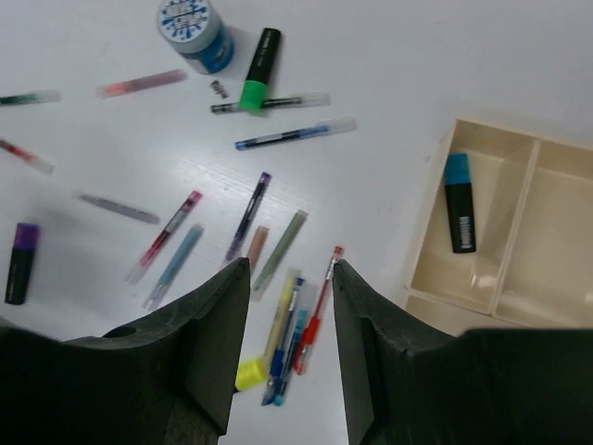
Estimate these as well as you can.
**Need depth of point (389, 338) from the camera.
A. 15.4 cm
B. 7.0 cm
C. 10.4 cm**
B.

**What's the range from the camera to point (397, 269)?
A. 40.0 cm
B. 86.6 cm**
A.

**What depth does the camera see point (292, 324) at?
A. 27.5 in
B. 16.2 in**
B.

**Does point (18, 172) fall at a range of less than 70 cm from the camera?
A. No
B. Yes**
B.

